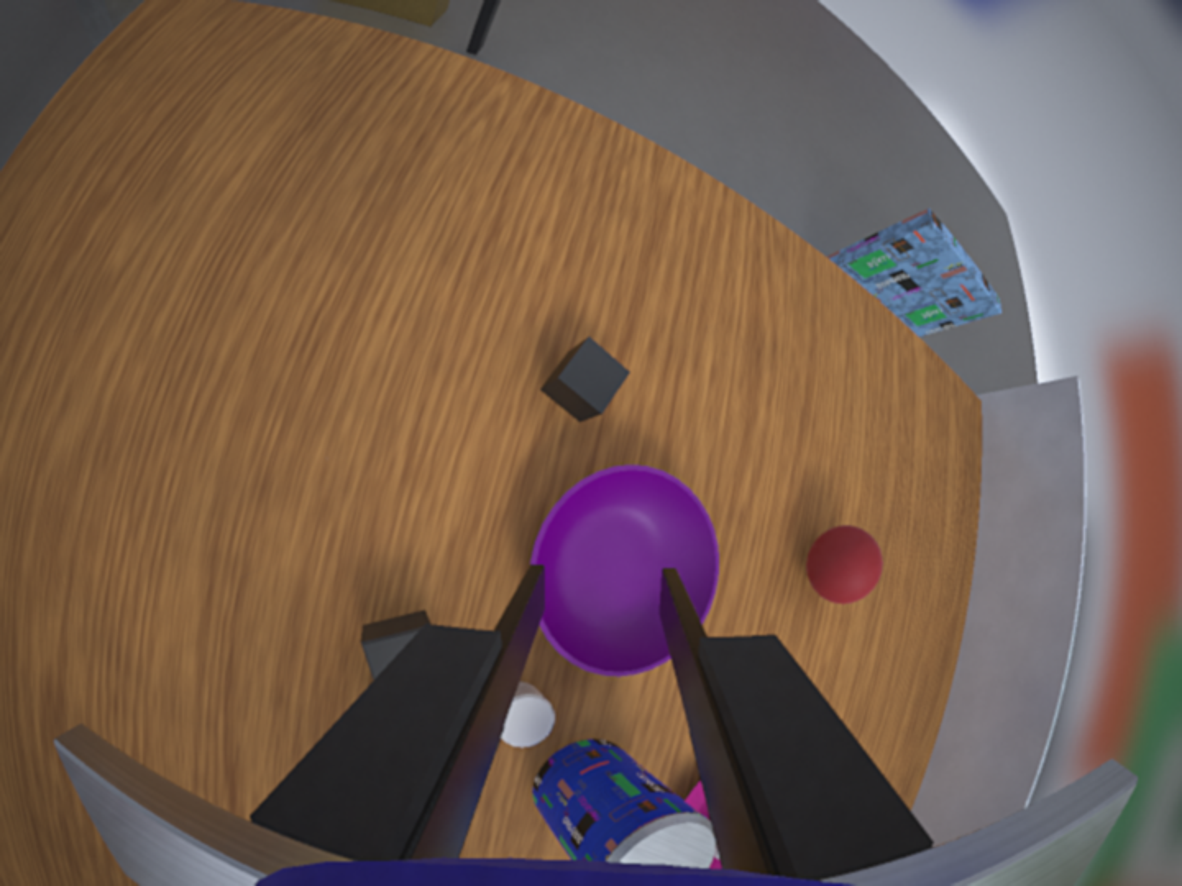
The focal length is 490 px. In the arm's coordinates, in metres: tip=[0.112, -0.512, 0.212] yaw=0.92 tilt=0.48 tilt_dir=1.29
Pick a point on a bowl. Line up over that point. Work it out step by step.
Bowl: pixel (621, 566)
Where the gripper would land: (488, 543)
Gap right in the picture ≈ 0.087 m
Gap up in the picture ≈ -0.014 m
Picture right, in the arm's axes = (cos(yaw), sin(yaw)) = (cos(0.92), sin(0.92)) = (0.606, 0.796)
Picture up, in the arm's axes = (-sin(yaw), cos(yaw)) = (-0.796, 0.606)
Move = gap right × picture right + gap up × picture up = 0.087 × (0.606, 0.796) + (-0.014) × (-0.796, 0.606) = (0.064, 0.061) m
Target = tip + move = (0.112, -0.512) + (0.064, 0.061) = (0.176, -0.451) m
Distance to move = √(0.064² + 0.061²) = 0.088 m
Lined up before the move (within 0.02 m)? 0.088 ≥ 0.02, so no
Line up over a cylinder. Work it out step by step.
Cylinder: pixel (527, 717)
Where the gripper would land: (488, 543)
Gap right in the picture ≈ 0.019 m
Gap up in the picture ≈ -0.102 m
Picture right, in the arm's axes = (cos(yaw), sin(yaw)) = (cos(0.92), sin(0.92)) = (0.606, 0.796)
Picture up, in the arm's axes = (-sin(yaw), cos(yaw)) = (-0.796, 0.606)
Move = gap right × picture right + gap up × picture up = 0.019 × (0.606, 0.796) + (-0.102) × (-0.796, 0.606) = (0.093, -0.047) m
Target = tip + move = (0.112, -0.512) + (0.093, -0.047) = (0.205, -0.559) m
Distance to move = √(0.093² + (-0.047)²) = 0.104 m
Lined up before the move (within 0.02 m)? 0.104 ≥ 0.02, so no
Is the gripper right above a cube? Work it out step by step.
Cube: pixel (585, 381)
Where the gripper would land: (488, 543)
Gap right in the picture ≈ 0.045 m
Gap up in the picture ≈ 0.096 m
Picture right, in the arm's axes = (cos(yaw), sin(yaw)) = (cos(0.92), sin(0.92)) = (0.606, 0.796)
Picture up, in the arm's axes = (-sin(yaw), cos(yaw)) = (-0.796, 0.606)
Move = gap right × picture right + gap up × picture up = 0.045 × (0.606, 0.796) + 0.096 × (-0.796, 0.606) = (-0.049, 0.094) m
Target = tip + move = (0.112, -0.512) + (-0.049, 0.094) = (0.063, -0.418) m
Distance to move = √((-0.049)² + 0.094²) = 0.106 m
Lined up (within 0.02 m)? 0.106 ≥ 0.02, so no
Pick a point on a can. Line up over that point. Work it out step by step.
Can: pixel (618, 809)
Where the gripper would land: (488, 543)
Gap right in the picture ≈ 0.049 m
Gap up in the picture ≈ -0.139 m
Picture right, in the arm's axes = (cos(yaw), sin(yaw)) = (cos(0.92), sin(0.92)) = (0.606, 0.796)
Picture up, in the arm's axes = (-sin(yaw), cos(yaw)) = (-0.796, 0.606)
Move = gap right × picture right + gap up × picture up = 0.049 × (0.606, 0.796) + (-0.139) × (-0.796, 0.606) = (0.140, -0.045) m
Target = tip + move = (0.112, -0.512) + (0.140, -0.045) = (0.252, -0.557) m
Distance to move = √(0.140² + (-0.045)²) = 0.147 m
Lined up before the move (within 0.02 m)? 0.147 ≥ 0.02, so no
